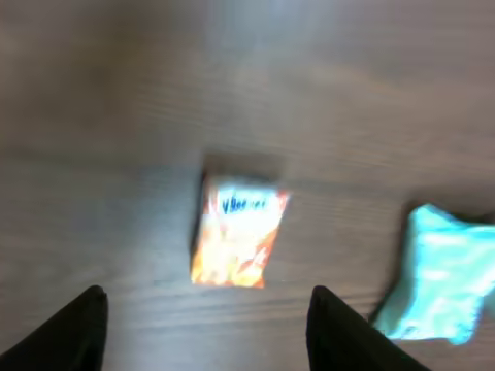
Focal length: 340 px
<question>Sorting the teal packet near (463, 256) and the orange packet near (242, 207) by pixel x in ascending order, which comes first, the orange packet near (242, 207) or the teal packet near (463, 256)?</question>
<answer>the orange packet</answer>
<question>To spot the teal packet near (463, 256) near the beginning of an edge-to-edge sweep of the photo, should the sweep begin at the right or left edge?</question>
<answer>right</answer>
